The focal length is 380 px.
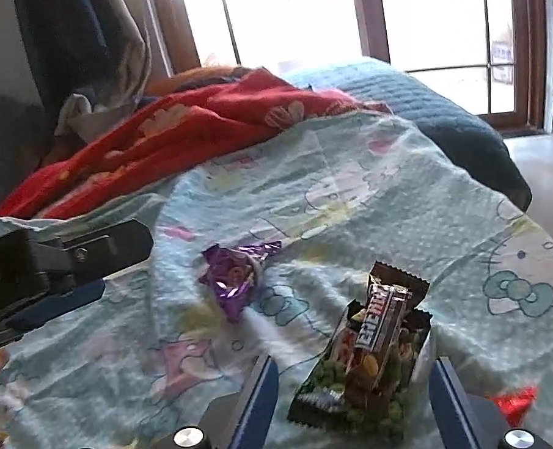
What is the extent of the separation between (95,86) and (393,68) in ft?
3.203

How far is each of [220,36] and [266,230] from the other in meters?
1.439

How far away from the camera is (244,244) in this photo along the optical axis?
0.302 metres

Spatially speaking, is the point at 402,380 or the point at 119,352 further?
the point at 119,352

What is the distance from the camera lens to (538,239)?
212 mm

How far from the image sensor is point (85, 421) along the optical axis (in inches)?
7.72

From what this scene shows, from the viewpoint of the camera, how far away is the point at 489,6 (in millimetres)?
1376

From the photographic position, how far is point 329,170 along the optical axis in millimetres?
368

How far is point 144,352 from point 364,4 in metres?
1.588

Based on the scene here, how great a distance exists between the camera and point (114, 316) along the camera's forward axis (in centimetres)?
27.1

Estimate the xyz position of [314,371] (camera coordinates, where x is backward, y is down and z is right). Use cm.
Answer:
(-16.7, 6.9, 1.6)

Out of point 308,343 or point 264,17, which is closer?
point 308,343

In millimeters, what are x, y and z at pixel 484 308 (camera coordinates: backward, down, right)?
(-185, 46, 117)

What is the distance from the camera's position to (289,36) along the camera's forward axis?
58.91 inches

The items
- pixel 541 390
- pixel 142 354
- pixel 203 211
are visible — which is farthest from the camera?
pixel 203 211

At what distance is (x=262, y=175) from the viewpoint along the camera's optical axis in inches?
15.75

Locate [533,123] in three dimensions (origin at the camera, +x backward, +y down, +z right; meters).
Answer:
(-1.615, -0.598, 1.324)

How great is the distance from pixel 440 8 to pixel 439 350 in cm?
177.8

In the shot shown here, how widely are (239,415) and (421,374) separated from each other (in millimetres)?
111

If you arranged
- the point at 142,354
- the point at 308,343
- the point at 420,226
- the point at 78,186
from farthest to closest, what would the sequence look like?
the point at 78,186
the point at 420,226
the point at 142,354
the point at 308,343

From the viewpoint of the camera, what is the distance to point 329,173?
1.189ft

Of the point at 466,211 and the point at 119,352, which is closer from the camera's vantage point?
the point at 119,352

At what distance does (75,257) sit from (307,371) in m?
0.128
